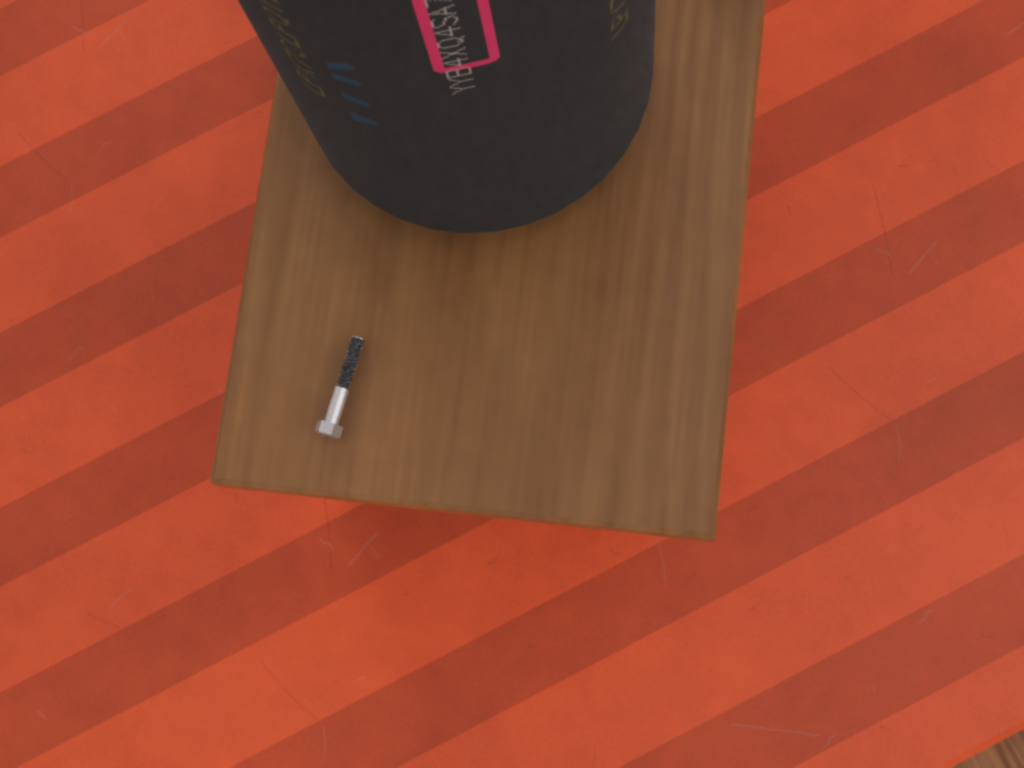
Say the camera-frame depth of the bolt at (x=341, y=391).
29.3 centimetres
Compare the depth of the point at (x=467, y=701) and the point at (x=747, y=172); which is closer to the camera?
the point at (x=747, y=172)
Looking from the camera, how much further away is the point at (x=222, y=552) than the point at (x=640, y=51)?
13.3 centimetres
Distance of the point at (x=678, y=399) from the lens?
29.1 centimetres
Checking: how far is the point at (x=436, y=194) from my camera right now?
27.4 centimetres
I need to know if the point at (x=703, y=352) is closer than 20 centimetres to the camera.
no
